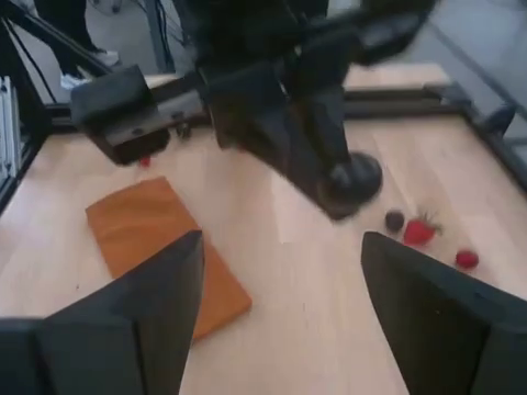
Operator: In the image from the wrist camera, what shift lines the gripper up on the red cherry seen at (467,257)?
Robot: 9.2 inches right and 5.8 inches down.
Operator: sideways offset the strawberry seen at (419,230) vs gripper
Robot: From here, 7.5 inches right.
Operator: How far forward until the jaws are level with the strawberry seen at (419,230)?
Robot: 11.0 inches more.
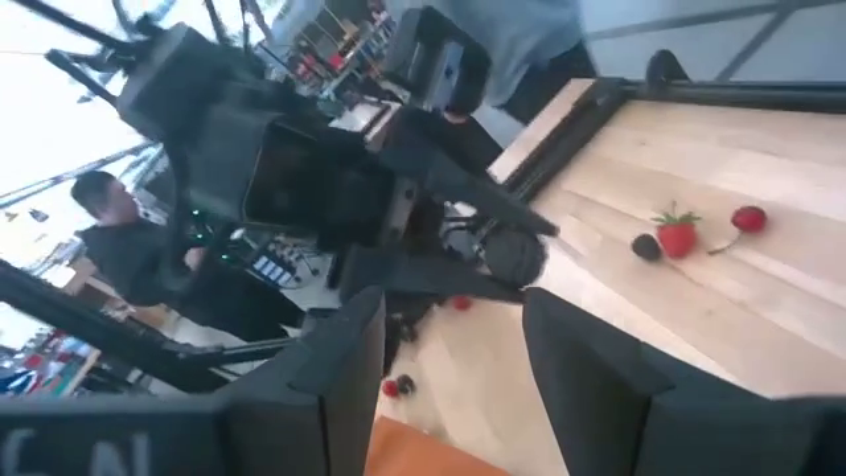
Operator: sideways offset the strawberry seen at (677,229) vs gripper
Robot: From here, 8.8 inches right.
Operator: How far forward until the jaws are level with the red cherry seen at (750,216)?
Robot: 9.7 inches more.
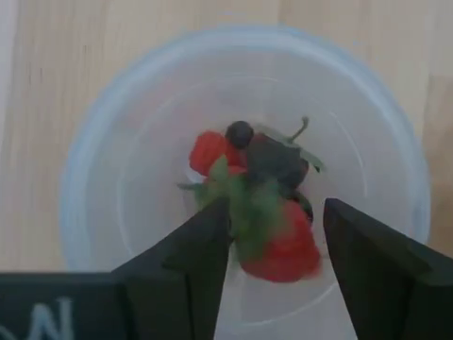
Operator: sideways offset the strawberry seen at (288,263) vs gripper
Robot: From here, 0.1 inches right.
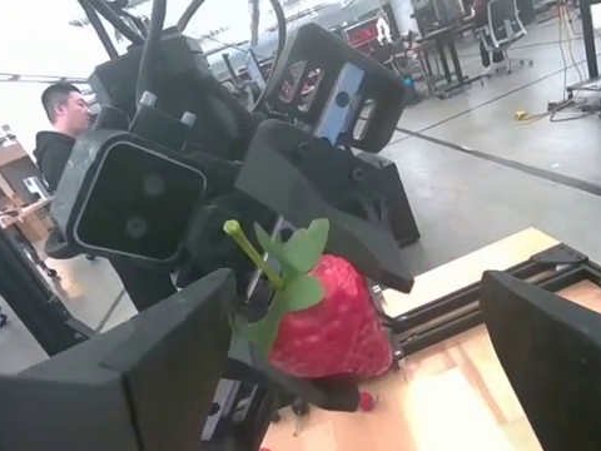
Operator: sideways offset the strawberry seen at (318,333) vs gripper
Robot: From here, 0.5 inches left.
